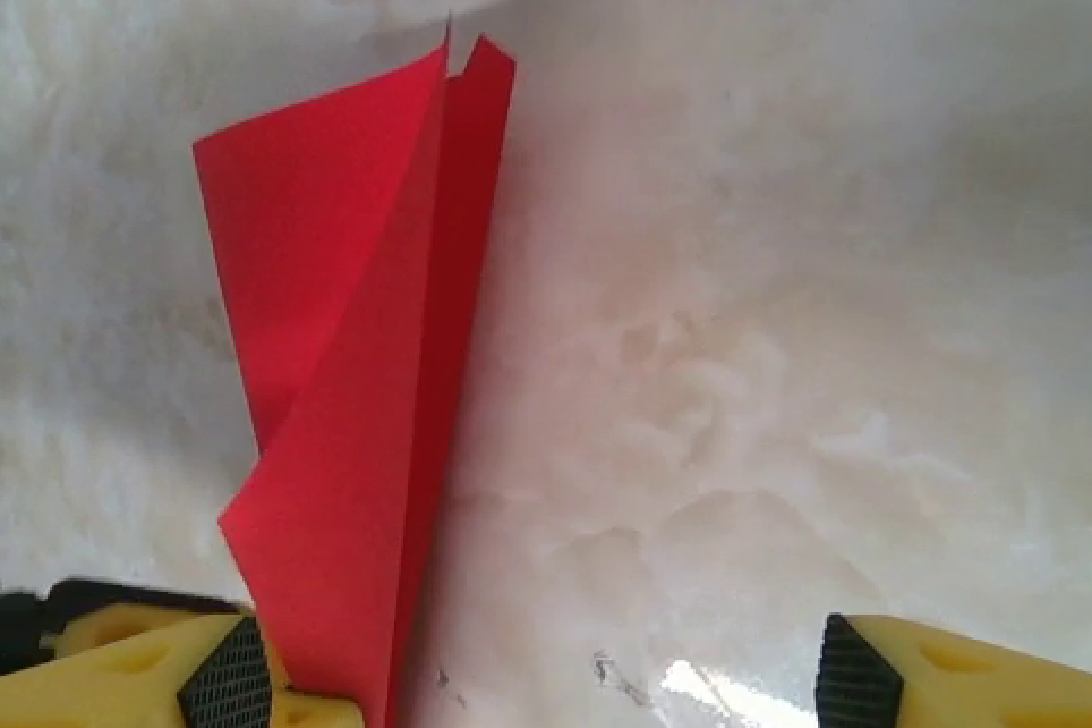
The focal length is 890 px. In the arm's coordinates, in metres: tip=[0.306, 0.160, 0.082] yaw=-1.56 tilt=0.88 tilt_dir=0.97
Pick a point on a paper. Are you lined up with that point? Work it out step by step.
Paper: pixel (370, 404)
Where the gripper would land, going straight down: (851, 541)
Offset right in the image: about -0.082 m
Offset up in the image: about 0.020 m
Image right, in the arm's axes = (cos(yaw), sin(yaw)) = (cos(-1.56), sin(-1.56)) = (0.011, -1.000)
Image up, in the arm's axes = (-sin(yaw), cos(yaw)) = (1.000, 0.011)
Move = offset right * image right + offset up * image up = -0.082 * (0.011, -1.000) + 0.020 * (1.000, 0.011) = (0.019, 0.082) m
New position = tip + move = (0.306, 0.160) + (0.019, 0.082) = (0.325, 0.242) m
Distance to move = sqrt(0.019^2 + 0.082^2) = 0.084 m
Lined up (within 0.02 m)? 0.084 >= 0.02, so no
